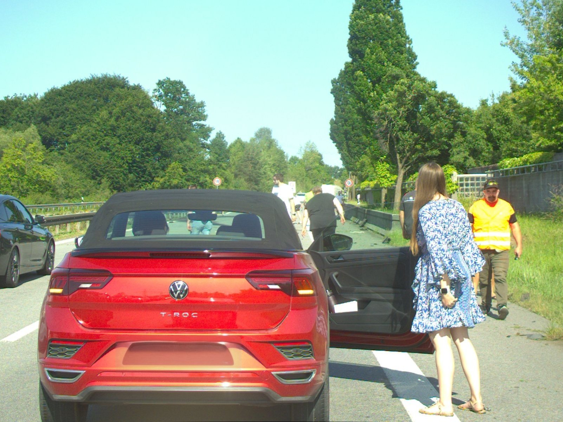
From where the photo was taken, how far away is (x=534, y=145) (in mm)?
44149

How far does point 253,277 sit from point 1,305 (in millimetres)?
9677

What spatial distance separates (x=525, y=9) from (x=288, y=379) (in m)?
38.6

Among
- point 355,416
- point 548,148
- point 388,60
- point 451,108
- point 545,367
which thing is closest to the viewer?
point 355,416

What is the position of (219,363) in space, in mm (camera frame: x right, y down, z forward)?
(-350, 857, 6844)

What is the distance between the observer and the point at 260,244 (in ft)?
24.1

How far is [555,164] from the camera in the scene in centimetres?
3577

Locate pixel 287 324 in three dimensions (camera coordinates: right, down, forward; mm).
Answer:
(36, 650, 6928)

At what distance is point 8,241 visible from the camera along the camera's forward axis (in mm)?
18138

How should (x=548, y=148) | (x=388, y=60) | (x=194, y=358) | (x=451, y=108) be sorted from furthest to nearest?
1. (x=388, y=60)
2. (x=451, y=108)
3. (x=548, y=148)
4. (x=194, y=358)

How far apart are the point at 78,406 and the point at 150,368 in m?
0.46

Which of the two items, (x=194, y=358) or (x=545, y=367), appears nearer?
(x=194, y=358)

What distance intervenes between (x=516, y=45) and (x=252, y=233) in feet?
126

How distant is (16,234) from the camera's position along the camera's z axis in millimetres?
18408

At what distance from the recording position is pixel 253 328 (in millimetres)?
6910

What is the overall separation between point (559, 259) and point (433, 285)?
58.1ft

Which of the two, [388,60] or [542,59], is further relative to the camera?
[388,60]

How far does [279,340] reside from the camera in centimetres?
685

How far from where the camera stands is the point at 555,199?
36.9m

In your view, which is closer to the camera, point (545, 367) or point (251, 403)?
point (251, 403)

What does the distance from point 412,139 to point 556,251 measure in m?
29.3

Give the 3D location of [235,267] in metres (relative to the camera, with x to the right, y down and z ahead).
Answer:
(-0.27, 0.32, 6.90)

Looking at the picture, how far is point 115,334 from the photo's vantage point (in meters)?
6.87
